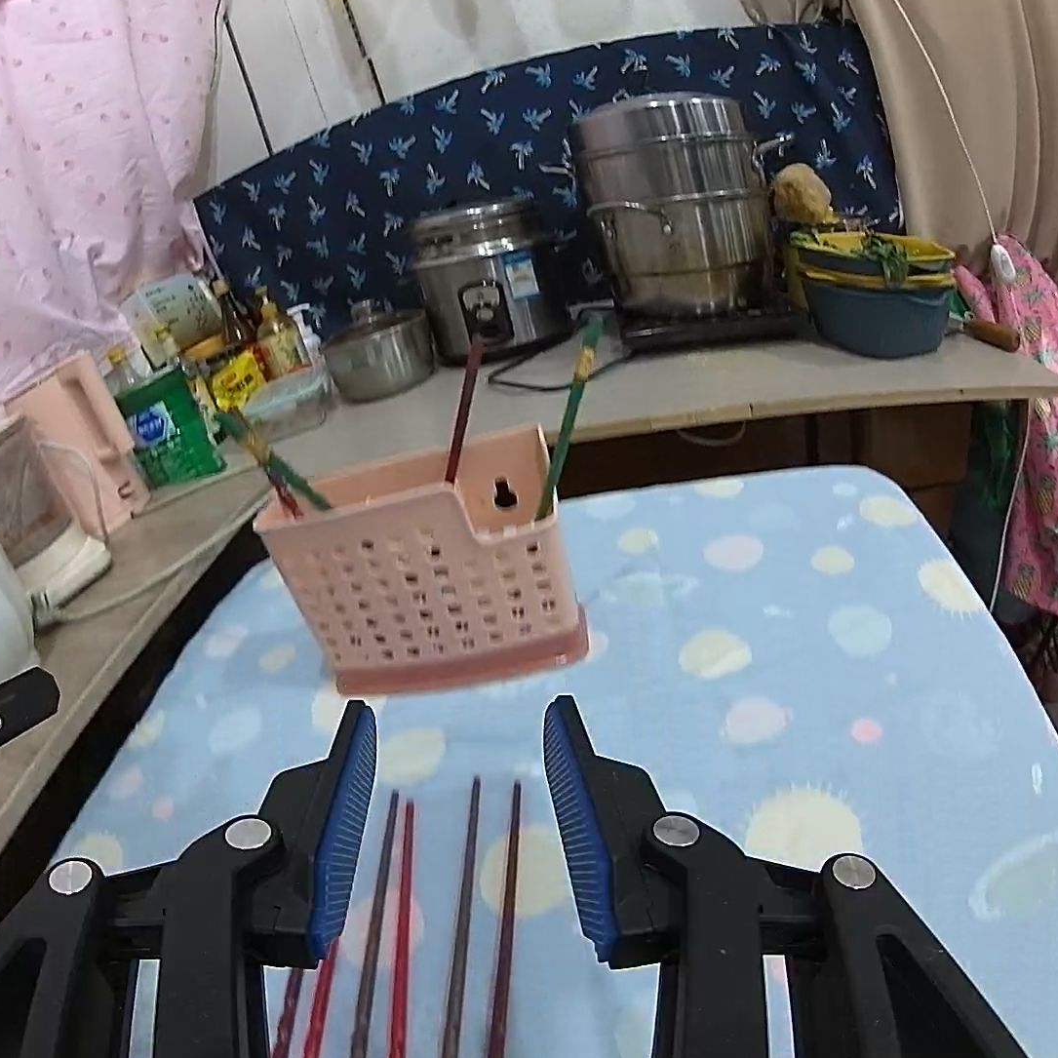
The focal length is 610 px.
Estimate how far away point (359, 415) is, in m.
0.91
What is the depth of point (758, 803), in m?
0.26
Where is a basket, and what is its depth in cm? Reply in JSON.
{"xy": [419, 585], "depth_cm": 37.0}
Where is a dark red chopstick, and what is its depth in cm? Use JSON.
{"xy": [404, 897], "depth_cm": 28.1}
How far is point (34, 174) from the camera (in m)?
0.69
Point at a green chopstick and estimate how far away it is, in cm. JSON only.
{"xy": [566, 426], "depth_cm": 35.6}
